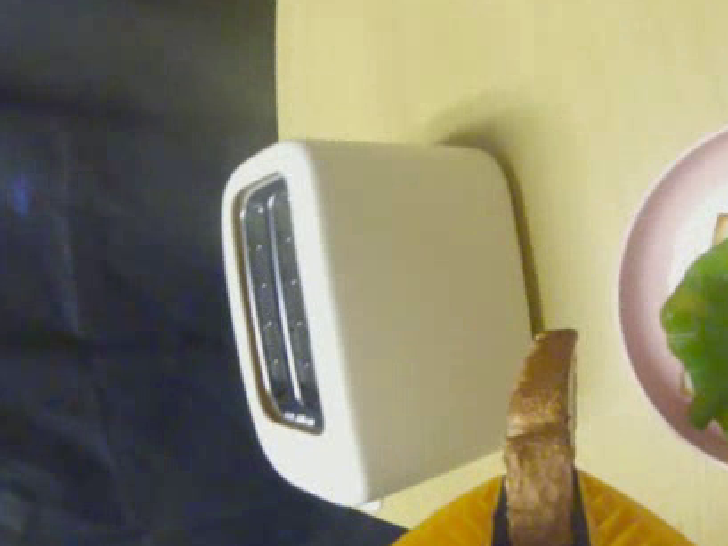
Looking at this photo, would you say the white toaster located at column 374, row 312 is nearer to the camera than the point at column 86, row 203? Yes
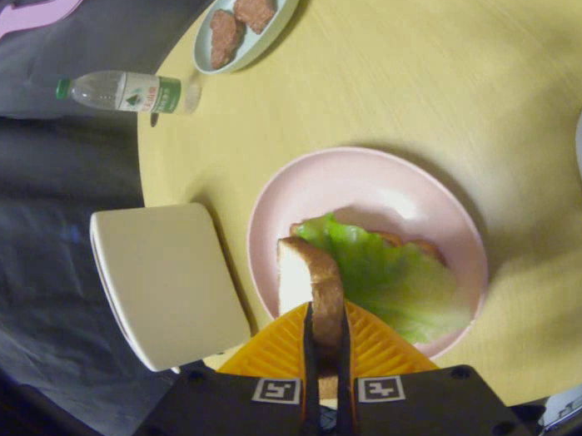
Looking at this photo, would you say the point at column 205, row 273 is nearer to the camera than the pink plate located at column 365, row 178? No
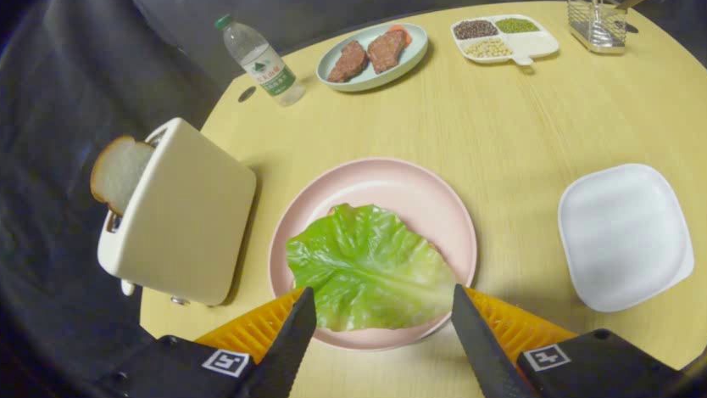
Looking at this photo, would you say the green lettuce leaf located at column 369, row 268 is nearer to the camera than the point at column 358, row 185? Yes
